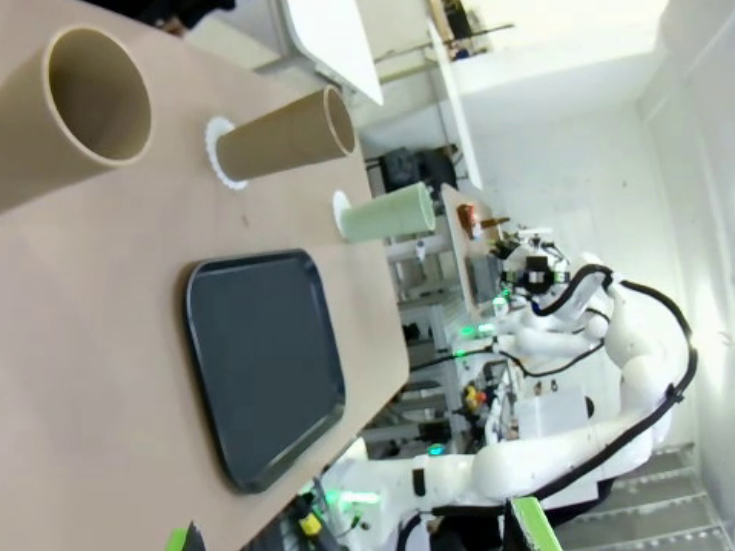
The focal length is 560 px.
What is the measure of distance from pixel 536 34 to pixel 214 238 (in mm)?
4193

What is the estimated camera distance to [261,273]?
0.708 m

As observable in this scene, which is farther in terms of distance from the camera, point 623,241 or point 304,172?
point 623,241

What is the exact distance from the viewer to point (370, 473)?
3.599 ft

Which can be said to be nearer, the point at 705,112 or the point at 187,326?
the point at 187,326

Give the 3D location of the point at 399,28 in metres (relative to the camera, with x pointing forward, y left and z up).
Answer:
(4.258, -0.285, 2.005)

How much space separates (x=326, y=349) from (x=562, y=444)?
491mm

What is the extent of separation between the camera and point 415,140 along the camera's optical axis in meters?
4.157

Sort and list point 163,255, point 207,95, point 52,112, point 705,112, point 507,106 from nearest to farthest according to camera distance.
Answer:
1. point 52,112
2. point 163,255
3. point 207,95
4. point 705,112
5. point 507,106

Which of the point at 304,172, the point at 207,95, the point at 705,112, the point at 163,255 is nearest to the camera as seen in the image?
the point at 163,255

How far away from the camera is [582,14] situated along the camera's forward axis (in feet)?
13.857

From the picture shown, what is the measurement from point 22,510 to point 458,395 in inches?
90.68

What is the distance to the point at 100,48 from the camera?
28.3cm

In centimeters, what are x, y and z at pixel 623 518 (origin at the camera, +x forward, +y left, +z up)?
(407.4, -219.6, -198.4)

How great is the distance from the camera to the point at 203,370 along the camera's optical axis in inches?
21.16

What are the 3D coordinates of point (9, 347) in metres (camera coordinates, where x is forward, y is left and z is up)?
(0.339, 0.253, -0.048)

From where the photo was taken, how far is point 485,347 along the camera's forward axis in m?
2.506

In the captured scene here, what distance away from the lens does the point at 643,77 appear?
3.990 metres

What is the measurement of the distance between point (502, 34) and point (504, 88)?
2.109 feet

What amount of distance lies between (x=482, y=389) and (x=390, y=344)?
65.81 inches

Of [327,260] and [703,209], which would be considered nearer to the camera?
[327,260]

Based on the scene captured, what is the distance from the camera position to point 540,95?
4109 mm

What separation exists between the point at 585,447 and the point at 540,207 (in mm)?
4096
